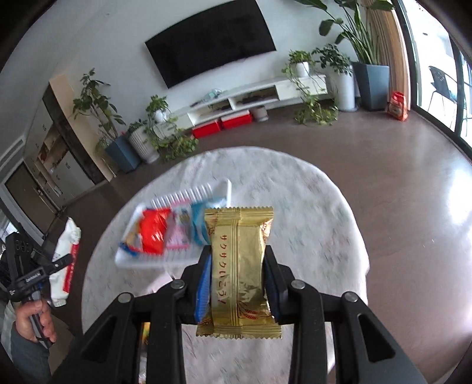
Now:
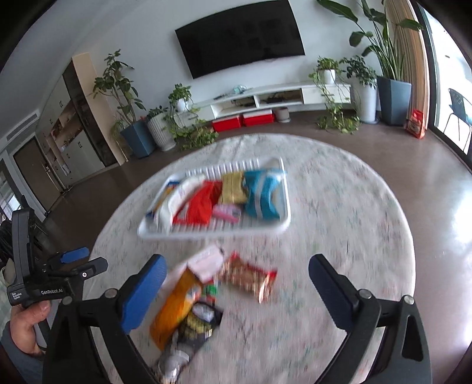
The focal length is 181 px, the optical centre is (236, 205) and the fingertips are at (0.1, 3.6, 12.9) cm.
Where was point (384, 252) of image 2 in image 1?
[325, 276]
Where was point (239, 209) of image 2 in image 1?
[187, 239]
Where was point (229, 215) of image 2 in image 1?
[181, 245]
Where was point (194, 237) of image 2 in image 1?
[155, 266]
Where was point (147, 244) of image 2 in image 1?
[124, 271]
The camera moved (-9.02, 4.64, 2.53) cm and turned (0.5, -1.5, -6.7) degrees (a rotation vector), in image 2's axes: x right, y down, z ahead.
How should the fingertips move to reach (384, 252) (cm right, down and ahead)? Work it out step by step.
In image 1: (325, 276)
Lens distortion: too large to triangulate
Depth: about 17.9 cm
Right of the camera: about 20.2 cm
Down from the camera: about 6.5 cm
From the fingertips = (right, down, depth) - fingertips = (20.2, 6.5, 17.9) - (0.1, 3.6, 12.9) = (20.1, 2.9, 5.0) cm
Would closing now pinch that exact spot? no
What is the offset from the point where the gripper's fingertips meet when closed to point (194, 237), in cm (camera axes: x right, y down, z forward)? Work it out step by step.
In image 1: (155, 266)
Lens distortion: too large to triangulate
Depth: about 26.5 cm
Right of the camera: about -6.3 cm
Down from the camera: about 4.8 cm
From the fingertips = (right, down, depth) - fingertips = (-6.3, 4.8, 26.5) - (0.1, 3.6, 12.9) = (-6.4, 1.2, 13.6) cm
Would closing now pinch that exact spot? no
